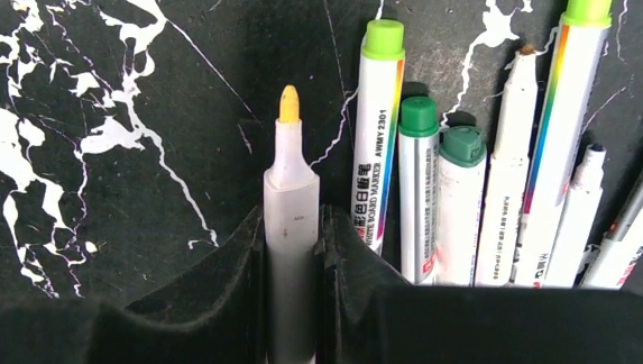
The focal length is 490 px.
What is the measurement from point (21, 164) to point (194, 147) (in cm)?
5.5

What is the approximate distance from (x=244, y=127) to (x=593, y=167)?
0.316ft

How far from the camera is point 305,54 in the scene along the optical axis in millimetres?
124

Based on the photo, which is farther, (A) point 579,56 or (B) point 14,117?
(B) point 14,117

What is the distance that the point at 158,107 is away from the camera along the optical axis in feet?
0.440

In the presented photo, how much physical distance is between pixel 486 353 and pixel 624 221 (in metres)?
0.131

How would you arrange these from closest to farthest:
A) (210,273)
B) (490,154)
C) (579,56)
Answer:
(210,273) → (579,56) → (490,154)

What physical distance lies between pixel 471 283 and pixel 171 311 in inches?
4.30

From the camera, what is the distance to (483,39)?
0.120 m

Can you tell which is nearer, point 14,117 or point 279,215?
point 279,215

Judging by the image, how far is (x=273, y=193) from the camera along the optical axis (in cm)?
11.2

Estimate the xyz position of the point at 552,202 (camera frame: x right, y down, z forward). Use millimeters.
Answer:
(64, 6, 135)

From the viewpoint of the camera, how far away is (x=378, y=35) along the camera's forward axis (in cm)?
11.3

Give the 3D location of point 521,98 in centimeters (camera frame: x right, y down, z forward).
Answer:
(5.0, -2.1, 12.1)

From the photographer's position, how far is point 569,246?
14.6 centimetres

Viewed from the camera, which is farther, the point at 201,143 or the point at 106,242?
the point at 106,242

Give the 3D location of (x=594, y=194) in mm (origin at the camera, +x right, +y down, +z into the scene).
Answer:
(76, 4, 135)

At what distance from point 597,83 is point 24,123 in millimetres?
158

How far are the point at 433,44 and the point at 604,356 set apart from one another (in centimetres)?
10.1

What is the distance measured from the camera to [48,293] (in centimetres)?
17.8

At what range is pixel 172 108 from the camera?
134 mm

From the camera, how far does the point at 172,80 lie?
13.0 centimetres

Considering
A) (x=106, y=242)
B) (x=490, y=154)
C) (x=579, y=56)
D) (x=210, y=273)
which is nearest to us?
(x=210, y=273)
